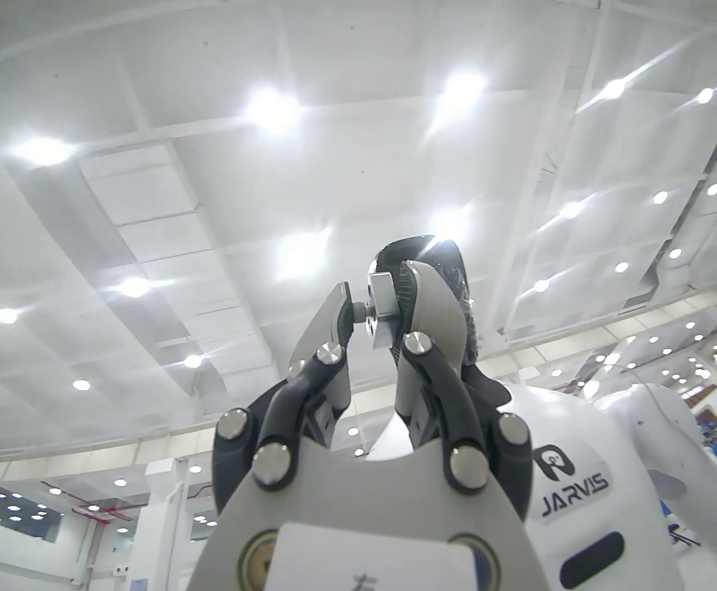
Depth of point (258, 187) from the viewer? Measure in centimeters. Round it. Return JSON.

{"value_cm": 353}

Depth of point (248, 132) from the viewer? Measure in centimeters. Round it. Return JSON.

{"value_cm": 322}

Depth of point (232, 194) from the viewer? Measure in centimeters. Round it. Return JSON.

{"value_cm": 354}

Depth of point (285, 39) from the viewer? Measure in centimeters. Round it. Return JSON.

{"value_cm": 283}

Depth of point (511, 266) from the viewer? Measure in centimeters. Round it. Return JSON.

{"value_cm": 435}

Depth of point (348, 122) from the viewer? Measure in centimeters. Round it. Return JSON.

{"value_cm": 329}

